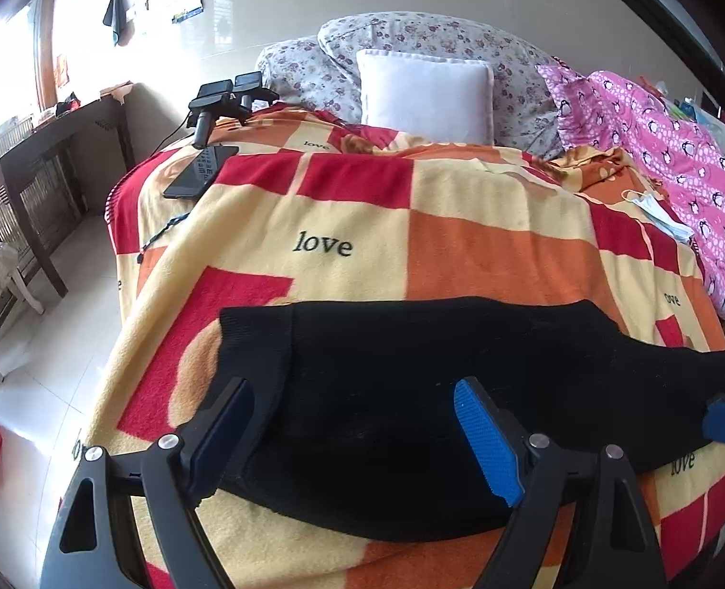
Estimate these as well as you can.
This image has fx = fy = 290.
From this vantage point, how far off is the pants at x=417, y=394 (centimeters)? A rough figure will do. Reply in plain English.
Relative to the camera, the pants at x=417, y=394 sits at a depth of 15 centimeters.
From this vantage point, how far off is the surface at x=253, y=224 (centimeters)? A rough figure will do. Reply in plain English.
Relative to the camera, the surface at x=253, y=224 sits at a depth of 27 centimeters.
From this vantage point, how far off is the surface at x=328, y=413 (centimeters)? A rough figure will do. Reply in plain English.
Relative to the camera, the surface at x=328, y=413 sits at a depth of 14 centimeters.
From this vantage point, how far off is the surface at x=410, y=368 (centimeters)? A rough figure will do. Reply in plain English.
Relative to the camera, the surface at x=410, y=368 sits at a depth of 16 centimeters.
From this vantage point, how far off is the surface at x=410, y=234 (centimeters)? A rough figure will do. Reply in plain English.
Relative to the camera, the surface at x=410, y=234 sits at a depth of 27 centimeters.
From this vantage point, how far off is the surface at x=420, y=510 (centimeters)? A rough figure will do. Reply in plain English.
Relative to the camera, the surface at x=420, y=510 sits at a depth of 10 centimeters.
